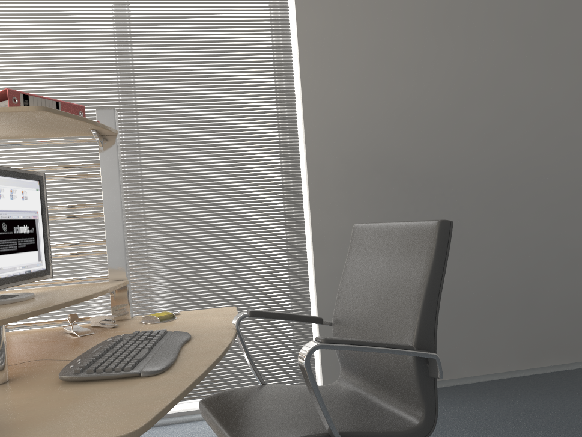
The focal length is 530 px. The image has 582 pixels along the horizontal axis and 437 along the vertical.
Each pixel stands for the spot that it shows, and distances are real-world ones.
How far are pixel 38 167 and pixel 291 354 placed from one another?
1762 millimetres

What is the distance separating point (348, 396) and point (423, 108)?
2.06m

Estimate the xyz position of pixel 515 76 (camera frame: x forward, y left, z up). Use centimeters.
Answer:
(334, -141, 89)

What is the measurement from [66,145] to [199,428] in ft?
5.59

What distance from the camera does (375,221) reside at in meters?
3.17

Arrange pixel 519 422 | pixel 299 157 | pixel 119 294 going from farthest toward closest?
pixel 299 157
pixel 519 422
pixel 119 294

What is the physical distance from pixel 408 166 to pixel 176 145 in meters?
1.38

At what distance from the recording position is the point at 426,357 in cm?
144

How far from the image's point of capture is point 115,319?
2.09m

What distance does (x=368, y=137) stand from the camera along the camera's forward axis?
3172 mm

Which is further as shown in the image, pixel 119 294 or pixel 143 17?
pixel 143 17

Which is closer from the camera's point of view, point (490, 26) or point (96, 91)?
point (96, 91)

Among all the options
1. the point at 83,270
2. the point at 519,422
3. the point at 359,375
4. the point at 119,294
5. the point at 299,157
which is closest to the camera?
the point at 359,375

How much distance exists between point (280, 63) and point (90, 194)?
4.33 feet

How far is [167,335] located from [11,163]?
181 cm

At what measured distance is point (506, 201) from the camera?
10.9 feet

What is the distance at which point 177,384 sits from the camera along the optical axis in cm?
118

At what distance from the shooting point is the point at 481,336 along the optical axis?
3279mm

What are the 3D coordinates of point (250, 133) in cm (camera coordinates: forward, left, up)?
(312, 24, 50)

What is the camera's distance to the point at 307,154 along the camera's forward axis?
122 inches

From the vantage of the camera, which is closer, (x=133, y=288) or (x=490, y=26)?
(x=133, y=288)

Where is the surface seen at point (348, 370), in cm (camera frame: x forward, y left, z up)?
(181, -20, -52)

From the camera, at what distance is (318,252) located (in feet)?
10.2
